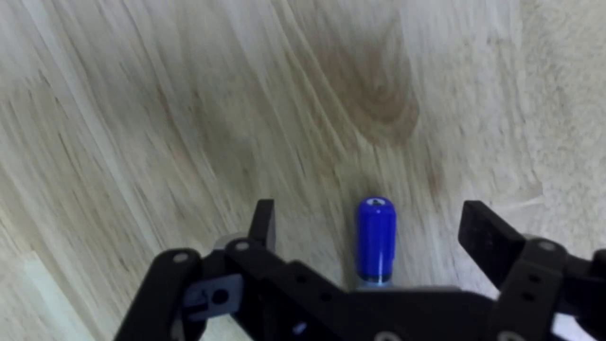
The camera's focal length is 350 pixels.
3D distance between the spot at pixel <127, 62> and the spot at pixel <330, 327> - 0.14 metres.
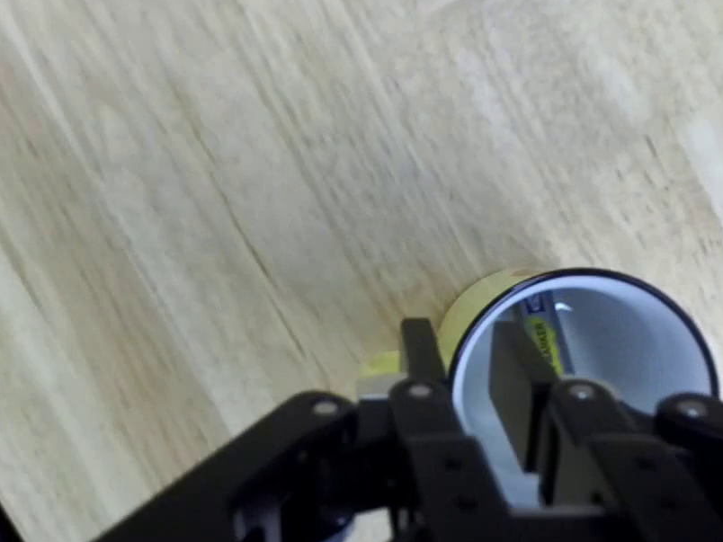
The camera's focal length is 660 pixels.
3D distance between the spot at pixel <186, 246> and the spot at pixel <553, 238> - 0.17 metres.
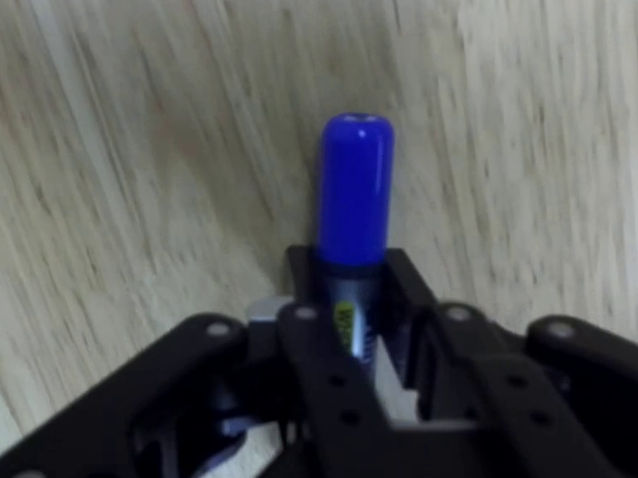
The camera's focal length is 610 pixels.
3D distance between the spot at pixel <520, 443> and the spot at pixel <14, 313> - 0.15 metres.
